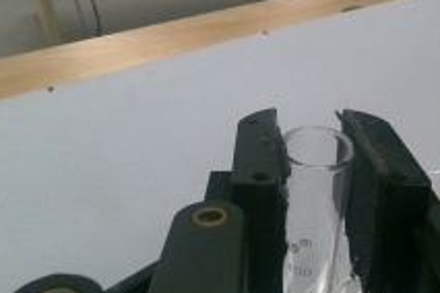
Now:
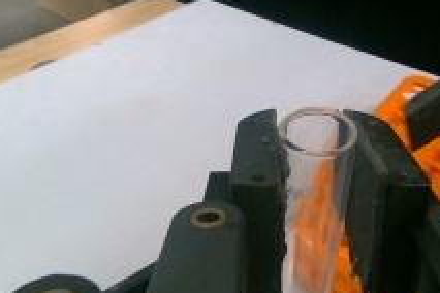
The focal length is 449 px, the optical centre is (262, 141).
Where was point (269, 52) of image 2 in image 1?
out of view
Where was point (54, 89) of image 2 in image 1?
[377, 30]
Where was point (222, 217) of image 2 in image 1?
on the gripper
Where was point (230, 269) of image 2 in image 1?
on the gripper
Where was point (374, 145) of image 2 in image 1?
on the gripper
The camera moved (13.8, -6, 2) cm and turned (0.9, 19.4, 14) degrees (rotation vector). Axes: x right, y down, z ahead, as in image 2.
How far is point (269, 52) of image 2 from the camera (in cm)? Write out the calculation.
Same point in image 1: out of view, so can't triangulate
Estimated depth ≈ 53.9 cm
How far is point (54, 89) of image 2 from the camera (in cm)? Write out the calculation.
Same point in image 1: (377, 30)
Lens distortion: small
Corrected for the turn = (377, 30) rotated by (-0.9, -19.4, -14) degrees = (195, 34)
Parallax in x = 195 − 54 = 141 px
Pixels from centre = 195 − 262 = -67 px
Depth = (focal length × move right − pixels from centre × move ahead) / parallax = (449 × 13.8 − (-67) × 2) / 141 = (6196.2 − (-134)) / 141 = 6330.2 / 141 = 44.9 cm
